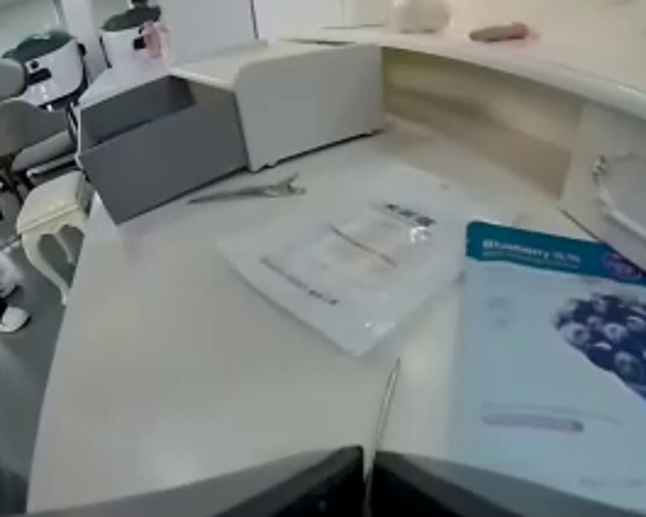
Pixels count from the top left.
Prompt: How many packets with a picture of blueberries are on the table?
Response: There is one packet with a picture of blueberries.

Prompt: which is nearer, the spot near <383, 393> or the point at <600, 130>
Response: the spot near <383, 393>

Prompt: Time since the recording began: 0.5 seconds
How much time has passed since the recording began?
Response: 0.5 seconds have passed since the recording began.

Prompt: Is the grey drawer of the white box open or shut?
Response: Open

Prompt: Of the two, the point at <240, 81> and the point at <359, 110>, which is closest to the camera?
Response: the point at <240, 81>

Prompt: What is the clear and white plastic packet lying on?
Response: It is lying on the white tabletop.

